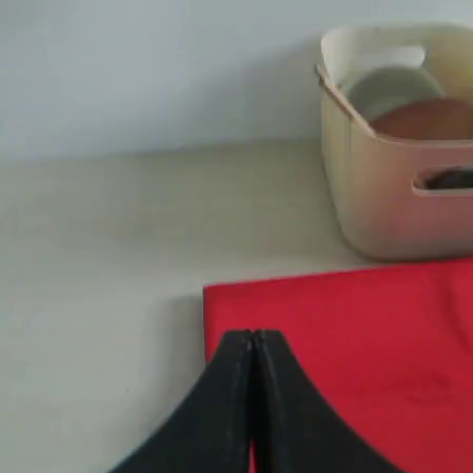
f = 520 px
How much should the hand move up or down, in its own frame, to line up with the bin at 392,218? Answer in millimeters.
74 down
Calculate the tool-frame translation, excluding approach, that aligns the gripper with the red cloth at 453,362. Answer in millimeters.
152 right / 161 down
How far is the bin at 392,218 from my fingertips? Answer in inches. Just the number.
13.6
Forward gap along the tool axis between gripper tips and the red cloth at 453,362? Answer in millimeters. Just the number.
234
